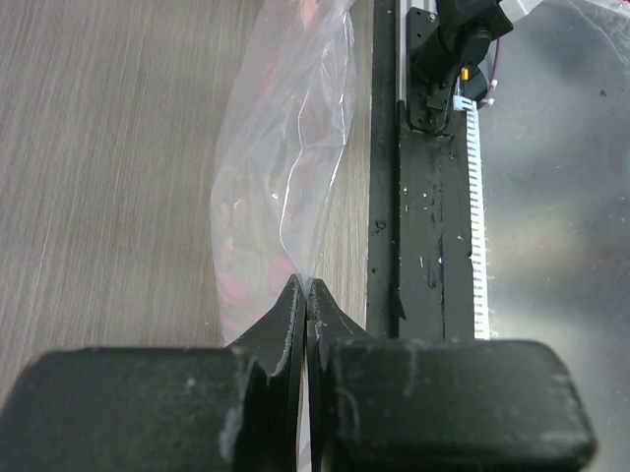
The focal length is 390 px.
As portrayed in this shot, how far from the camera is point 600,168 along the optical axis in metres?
0.612

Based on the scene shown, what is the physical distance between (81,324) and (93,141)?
185 millimetres

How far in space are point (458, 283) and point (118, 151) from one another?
41.8 centimetres

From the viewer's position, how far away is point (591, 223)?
22.78 inches

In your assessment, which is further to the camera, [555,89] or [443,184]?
[555,89]

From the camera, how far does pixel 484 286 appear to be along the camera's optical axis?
19.44 inches

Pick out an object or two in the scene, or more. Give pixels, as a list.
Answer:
- thin film (284,147)

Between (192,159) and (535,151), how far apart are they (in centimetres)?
49.5

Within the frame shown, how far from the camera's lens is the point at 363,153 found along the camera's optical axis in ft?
1.602

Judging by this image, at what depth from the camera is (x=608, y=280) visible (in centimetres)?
56.3

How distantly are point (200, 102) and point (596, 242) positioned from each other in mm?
590

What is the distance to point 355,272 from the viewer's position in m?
0.447

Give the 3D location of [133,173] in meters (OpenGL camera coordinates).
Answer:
(-0.189, 0.067, -0.398)

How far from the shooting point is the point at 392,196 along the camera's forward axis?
496mm

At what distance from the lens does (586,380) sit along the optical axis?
1.675 feet

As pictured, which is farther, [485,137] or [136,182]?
[485,137]

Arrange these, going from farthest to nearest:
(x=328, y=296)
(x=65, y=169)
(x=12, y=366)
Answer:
1. (x=65, y=169)
2. (x=12, y=366)
3. (x=328, y=296)

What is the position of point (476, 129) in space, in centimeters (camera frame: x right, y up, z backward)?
(23.2, 15.7, -55.3)
